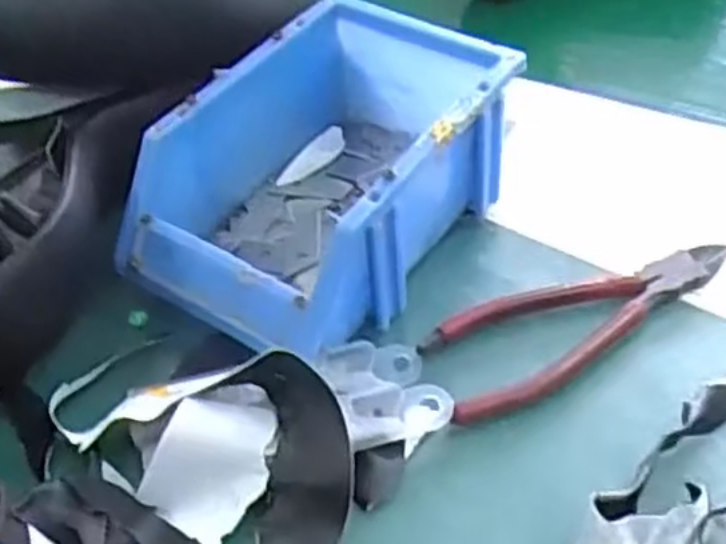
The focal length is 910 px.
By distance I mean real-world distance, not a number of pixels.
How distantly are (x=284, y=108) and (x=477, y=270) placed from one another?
0.437ft

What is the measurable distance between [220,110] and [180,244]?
0.250 ft

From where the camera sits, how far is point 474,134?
433 mm

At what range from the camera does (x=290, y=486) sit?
356 millimetres

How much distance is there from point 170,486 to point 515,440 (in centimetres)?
14.2

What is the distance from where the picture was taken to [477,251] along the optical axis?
46.1 cm

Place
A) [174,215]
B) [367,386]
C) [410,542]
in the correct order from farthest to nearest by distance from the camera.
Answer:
[174,215] → [367,386] → [410,542]

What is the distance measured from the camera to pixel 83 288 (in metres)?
0.413

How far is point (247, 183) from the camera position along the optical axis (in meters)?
0.480

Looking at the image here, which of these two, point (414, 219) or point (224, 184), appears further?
point (224, 184)

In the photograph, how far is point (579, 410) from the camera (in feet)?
1.278

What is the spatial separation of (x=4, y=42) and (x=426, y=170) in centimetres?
22.1

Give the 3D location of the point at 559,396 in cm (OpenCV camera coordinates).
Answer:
(8.6, 5.4, 39.6)

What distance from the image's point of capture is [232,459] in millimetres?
355

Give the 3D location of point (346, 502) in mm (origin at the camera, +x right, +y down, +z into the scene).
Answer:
(-6, 89, 351)

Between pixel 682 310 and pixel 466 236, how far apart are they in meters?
0.110

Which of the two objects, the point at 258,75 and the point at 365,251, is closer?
the point at 365,251

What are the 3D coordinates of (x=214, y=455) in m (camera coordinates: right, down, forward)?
(-0.058, 0.071, 0.353)

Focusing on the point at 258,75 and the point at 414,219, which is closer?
the point at 414,219

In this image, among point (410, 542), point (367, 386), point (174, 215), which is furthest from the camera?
point (174, 215)

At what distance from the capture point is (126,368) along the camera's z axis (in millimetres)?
417

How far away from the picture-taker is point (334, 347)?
16.05 inches

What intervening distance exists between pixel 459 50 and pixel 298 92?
9.3 centimetres
